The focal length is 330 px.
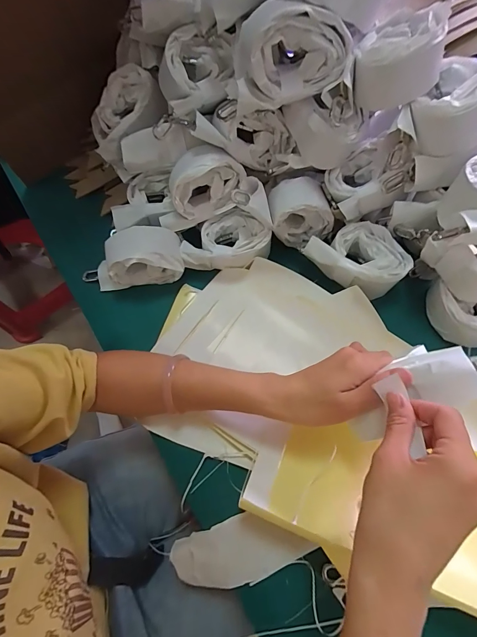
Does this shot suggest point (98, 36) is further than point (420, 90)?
Yes

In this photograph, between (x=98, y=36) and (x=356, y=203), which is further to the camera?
(x=98, y=36)

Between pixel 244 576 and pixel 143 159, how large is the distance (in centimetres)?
46.8

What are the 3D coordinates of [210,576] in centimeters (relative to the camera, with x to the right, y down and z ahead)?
(-2.8, 26.1, 33.4)

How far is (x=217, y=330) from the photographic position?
0.413 meters

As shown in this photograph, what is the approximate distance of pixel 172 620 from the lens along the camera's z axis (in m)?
0.372

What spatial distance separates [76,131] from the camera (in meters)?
0.519

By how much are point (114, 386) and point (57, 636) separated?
0.615 feet

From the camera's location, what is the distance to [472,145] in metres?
0.321

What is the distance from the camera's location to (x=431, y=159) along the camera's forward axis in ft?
1.114

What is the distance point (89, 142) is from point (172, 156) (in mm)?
229

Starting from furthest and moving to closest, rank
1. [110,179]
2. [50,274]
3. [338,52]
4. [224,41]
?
[50,274] → [110,179] → [224,41] → [338,52]

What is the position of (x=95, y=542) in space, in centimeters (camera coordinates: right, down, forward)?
(-17.1, 26.7, 39.6)

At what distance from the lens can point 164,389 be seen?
0.332 metres

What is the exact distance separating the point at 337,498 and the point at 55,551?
0.812 feet

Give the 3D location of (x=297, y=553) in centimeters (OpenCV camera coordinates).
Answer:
(5.6, 22.2, 31.4)

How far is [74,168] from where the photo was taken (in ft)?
1.756

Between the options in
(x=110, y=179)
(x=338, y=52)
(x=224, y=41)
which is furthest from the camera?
(x=110, y=179)

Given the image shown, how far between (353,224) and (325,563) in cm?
36.5

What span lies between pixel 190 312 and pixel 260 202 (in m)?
0.159

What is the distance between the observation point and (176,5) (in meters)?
0.328

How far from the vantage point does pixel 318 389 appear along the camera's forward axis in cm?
28.3

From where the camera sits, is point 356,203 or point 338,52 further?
point 356,203
